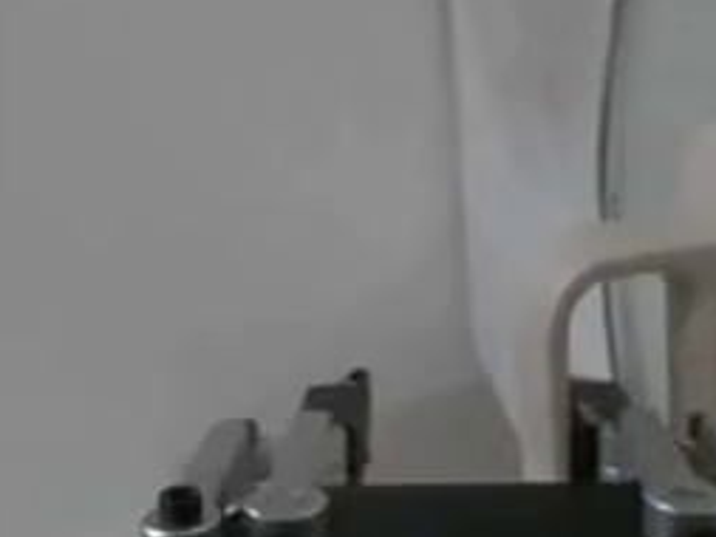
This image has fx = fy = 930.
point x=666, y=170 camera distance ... 0.278 m
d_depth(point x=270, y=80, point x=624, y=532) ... 0.443 m
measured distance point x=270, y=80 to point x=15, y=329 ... 0.246 m
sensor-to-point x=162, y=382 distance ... 0.679 m
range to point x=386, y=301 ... 0.671 m
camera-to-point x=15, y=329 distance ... 0.656 m
